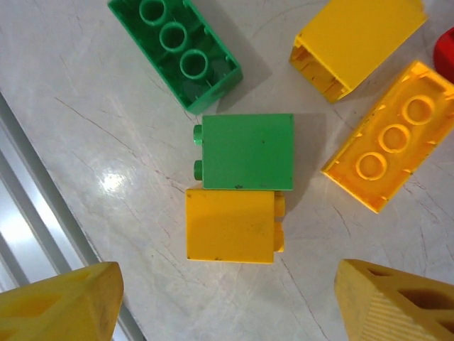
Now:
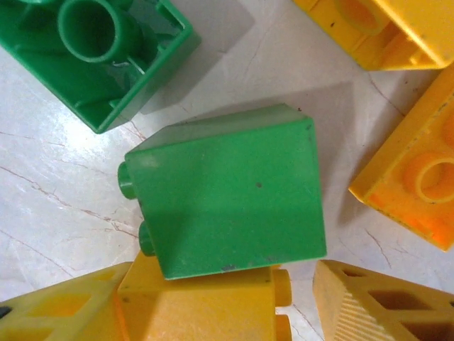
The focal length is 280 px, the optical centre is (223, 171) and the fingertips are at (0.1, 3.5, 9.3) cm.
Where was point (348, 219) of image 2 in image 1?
[321, 196]
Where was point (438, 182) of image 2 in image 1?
[371, 168]
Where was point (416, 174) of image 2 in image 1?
[356, 160]
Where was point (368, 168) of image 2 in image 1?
[331, 158]
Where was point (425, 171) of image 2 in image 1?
[361, 159]
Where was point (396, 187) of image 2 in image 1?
[344, 167]
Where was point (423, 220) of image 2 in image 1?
[362, 189]
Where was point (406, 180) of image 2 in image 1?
[351, 163]
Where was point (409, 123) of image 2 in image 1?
[353, 132]
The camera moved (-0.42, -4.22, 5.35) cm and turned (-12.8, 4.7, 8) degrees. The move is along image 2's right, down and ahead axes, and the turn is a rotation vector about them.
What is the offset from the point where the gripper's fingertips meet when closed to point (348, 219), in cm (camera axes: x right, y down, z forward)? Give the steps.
Match in image 1: (321, 196)
Lens distortion: small
With the camera's turn undone = (321, 196) rotated by (12.8, -4.7, -8) degrees = (295, 121)
Shift in y = 121 − 219 = -98 px
Pixels from centre = 121 − 171 = -50 px
Depth = (focal length × move down − pixels from centre × move ahead) / shift = (280 × (-4.22) − (-50) × 5.35) / (-98) = (-1181.6 − (-267.5)) / (-98) = -914.1 / (-98) = 9.3 cm
Right of the camera = (x − centre x) × depth / focal length = (348 − 223) × 9.3 / 280 = 4.2 cm
Down from the camera = (y − centre y) × depth / focal length = (219 − 171) × 9.3 / 280 = 1.6 cm
Offset = (right, down, depth) − fingertips = (4.2, 1.6, 9.3) − (0.1, 3.5, 9.3) = (4.1, -1.9, 0.0) cm
Between the fingers? maybe
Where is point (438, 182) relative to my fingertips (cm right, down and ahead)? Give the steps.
Match in image 1: (371, 168)
Lens distortion: small
With the camera's turn undone = (371, 168) rotated by (12.8, -4.7, -8) degrees = (341, 87)
Shift in x = 341 − 438 = -97 px
Pixels from centre = 341 − 223 = 118 px
Depth = (focal length × move right − pixels from centre × move ahead) / shift = (280 × (-0.42) − 118 × 5.35) / (-97) = (-117.6 − 631.3) / (-97) = -748.9 / (-97) = 7.7 cm
Right of the camera = (x − centre x) × depth / focal length = (438 − 223) × 7.7 / 280 = 5.9 cm
Down from the camera = (y − centre y) × depth / focal length = (182 − 171) × 7.7 / 280 = 0.3 cm
Offset = (right, down, depth) − fingertips = (5.9, 0.3, 7.7) − (0.1, 3.5, 9.3) = (5.8, -3.2, -1.6) cm
Between the fingers? no
